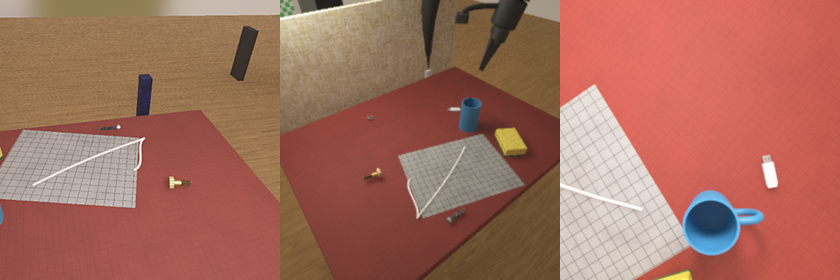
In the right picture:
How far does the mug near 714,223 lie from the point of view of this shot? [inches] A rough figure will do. That's 13 in.
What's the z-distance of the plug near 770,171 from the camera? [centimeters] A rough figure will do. The camera is 34 cm from the plug near 770,171.
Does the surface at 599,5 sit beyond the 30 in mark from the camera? no
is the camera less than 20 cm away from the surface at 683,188 no
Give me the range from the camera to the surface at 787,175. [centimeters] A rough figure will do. Approximately 35 cm.
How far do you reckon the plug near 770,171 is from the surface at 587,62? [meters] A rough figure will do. Roughly 0.36 m in a straight line.
